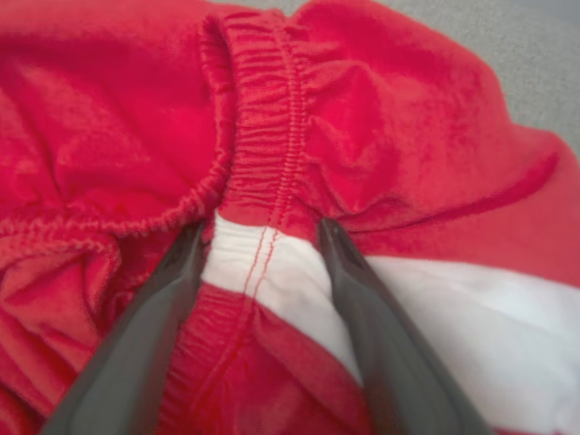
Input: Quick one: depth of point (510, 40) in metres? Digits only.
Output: 0.134
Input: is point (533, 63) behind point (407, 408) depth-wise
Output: Yep.
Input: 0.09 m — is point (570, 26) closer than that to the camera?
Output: Nope.
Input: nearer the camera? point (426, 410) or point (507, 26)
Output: point (426, 410)
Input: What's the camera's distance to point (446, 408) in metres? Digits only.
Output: 0.054
